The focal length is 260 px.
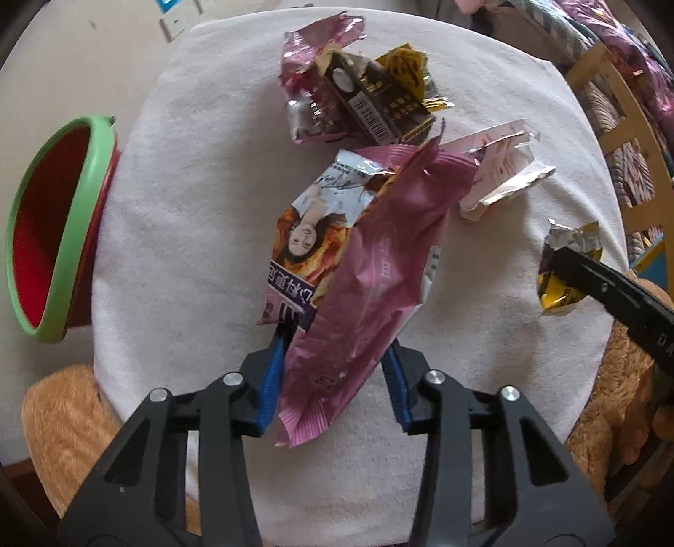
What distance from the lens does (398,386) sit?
0.079 metres

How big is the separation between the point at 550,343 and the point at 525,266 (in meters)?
0.066

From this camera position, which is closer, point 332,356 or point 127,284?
point 332,356

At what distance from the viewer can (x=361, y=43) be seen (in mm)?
175

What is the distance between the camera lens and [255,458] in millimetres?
128

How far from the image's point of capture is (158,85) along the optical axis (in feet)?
0.546

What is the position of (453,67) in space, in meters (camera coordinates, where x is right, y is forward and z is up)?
(0.113, 0.175, 0.189)

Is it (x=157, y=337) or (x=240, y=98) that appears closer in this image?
(x=157, y=337)

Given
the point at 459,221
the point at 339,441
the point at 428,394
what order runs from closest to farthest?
1. the point at 428,394
2. the point at 339,441
3. the point at 459,221

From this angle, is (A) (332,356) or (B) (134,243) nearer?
(A) (332,356)

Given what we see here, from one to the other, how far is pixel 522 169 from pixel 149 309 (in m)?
0.266

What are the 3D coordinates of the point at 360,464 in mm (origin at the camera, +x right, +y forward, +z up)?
(16, 129, -127)

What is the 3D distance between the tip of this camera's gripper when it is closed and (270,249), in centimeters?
6.0

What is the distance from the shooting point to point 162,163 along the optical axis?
0.154m

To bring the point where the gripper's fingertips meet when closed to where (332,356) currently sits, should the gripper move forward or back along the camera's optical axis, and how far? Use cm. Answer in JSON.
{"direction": "back", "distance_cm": 4.7}

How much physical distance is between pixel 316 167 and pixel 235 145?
6.1cm

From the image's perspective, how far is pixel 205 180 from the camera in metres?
0.153

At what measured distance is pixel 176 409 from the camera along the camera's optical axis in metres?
0.061

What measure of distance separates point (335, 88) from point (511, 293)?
17.0 cm

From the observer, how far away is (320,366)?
8.5cm

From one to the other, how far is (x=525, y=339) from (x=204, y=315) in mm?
215

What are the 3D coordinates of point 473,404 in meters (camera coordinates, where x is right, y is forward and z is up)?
(0.043, 0.064, -0.043)

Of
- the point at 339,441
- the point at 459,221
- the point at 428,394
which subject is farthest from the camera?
the point at 459,221

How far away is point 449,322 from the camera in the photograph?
143 millimetres

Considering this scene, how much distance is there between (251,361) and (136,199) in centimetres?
16.1

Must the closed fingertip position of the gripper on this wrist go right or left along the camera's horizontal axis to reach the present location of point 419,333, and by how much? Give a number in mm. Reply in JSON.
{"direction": "right", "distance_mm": 49}

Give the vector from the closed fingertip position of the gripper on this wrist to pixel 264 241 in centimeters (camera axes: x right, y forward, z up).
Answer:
(-4.2, 1.7, 4.9)
